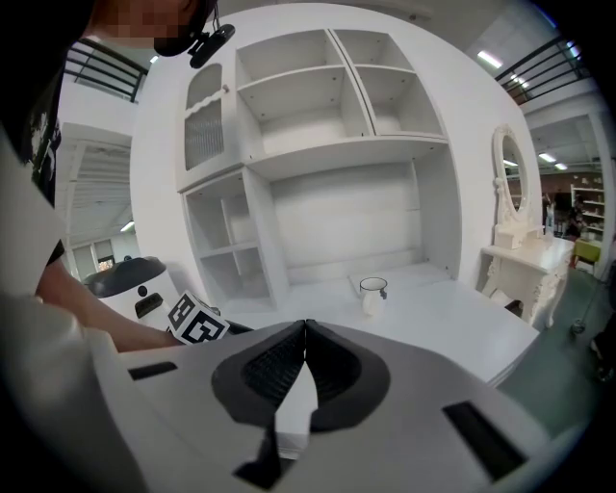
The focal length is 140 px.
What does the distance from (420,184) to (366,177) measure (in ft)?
0.848

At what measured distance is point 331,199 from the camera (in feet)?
2.066

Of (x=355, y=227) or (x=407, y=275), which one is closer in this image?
(x=407, y=275)

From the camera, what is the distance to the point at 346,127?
1.660 ft

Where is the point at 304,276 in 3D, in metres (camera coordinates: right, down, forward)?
(-0.012, 0.139, 0.691)

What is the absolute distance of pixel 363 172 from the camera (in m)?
0.588

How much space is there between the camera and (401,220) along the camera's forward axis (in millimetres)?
614

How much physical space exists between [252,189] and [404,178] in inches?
26.06

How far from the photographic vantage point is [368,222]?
63.5 centimetres

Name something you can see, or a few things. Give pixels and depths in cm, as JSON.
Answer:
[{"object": "cup", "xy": [372, 292], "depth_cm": 35.0}]

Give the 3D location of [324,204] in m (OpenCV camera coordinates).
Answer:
(0.079, -0.196, 0.637)

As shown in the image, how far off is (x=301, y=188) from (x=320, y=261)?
35.3 centimetres

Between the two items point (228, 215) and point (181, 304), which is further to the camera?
point (228, 215)

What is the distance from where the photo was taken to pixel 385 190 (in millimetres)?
594

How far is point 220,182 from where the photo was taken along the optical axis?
0.424m

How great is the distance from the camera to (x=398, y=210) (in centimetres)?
60.6

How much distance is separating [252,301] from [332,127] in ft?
2.775
